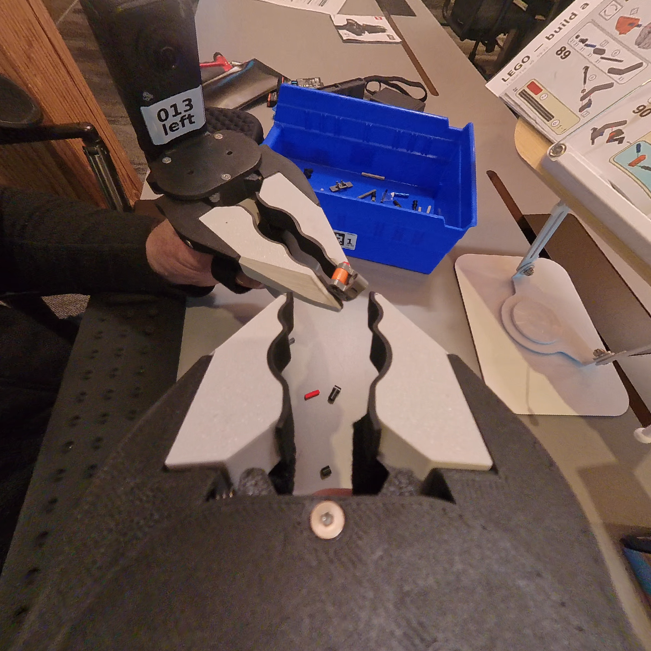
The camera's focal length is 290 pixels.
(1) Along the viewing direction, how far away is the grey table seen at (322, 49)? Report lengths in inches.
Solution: approximately 29.5 inches
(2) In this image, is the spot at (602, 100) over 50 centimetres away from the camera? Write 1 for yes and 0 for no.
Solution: 0
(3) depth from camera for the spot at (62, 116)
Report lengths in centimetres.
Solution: approximately 46.1 centimetres
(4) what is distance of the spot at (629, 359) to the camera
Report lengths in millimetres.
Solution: approximately 351 millimetres
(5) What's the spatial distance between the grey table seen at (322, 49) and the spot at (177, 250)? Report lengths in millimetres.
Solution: approximately 868 millimetres
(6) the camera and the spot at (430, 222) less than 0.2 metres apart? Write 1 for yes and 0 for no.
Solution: 0
